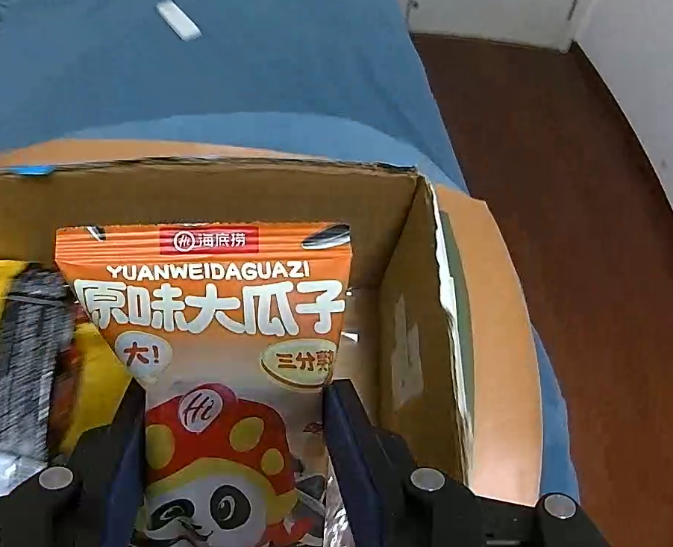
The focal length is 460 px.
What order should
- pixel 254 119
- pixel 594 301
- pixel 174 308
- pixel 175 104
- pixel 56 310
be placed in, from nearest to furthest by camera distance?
1. pixel 174 308
2. pixel 56 310
3. pixel 254 119
4. pixel 175 104
5. pixel 594 301

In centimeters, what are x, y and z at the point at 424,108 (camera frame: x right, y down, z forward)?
(17.7, -30.8, 83.1)

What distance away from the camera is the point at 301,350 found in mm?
98

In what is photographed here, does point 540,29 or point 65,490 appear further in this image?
point 540,29

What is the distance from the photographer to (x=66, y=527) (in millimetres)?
57

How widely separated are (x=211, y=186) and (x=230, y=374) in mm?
110

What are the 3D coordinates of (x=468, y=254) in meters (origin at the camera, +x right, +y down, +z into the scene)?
(0.082, -0.012, 0.276)

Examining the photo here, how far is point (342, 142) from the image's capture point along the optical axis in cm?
36.9

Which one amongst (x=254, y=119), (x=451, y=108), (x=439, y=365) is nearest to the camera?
(x=439, y=365)

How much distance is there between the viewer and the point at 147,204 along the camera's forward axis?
193 millimetres

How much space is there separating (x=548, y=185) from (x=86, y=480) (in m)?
1.551

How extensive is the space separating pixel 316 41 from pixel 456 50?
3.215 feet

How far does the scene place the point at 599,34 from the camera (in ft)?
5.060

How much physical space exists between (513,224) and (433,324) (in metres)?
1.250

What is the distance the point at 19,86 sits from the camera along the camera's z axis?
0.765m

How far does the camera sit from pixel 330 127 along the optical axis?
383 millimetres

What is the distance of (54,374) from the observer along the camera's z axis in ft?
0.658

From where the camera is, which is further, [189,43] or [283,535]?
[189,43]

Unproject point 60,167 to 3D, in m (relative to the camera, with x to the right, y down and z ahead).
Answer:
(-0.118, -0.047, 0.171)

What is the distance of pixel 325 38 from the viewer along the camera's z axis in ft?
2.912

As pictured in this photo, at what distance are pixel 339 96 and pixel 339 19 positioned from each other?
25.7 centimetres

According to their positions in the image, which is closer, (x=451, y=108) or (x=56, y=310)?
(x=56, y=310)

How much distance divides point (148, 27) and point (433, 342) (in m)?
1.010
